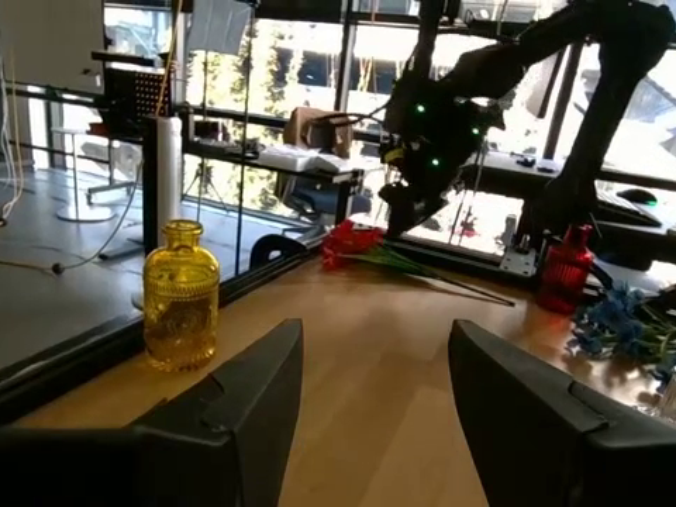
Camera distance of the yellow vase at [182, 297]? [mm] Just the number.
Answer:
373
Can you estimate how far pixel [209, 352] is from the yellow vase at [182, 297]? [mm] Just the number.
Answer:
65
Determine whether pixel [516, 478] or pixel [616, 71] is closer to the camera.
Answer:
pixel [516, 478]
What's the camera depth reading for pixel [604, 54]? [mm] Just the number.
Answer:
599
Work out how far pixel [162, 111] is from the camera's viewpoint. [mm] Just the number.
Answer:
2224
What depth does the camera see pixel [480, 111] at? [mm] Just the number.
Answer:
570
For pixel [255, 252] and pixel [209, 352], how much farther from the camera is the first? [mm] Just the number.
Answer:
281
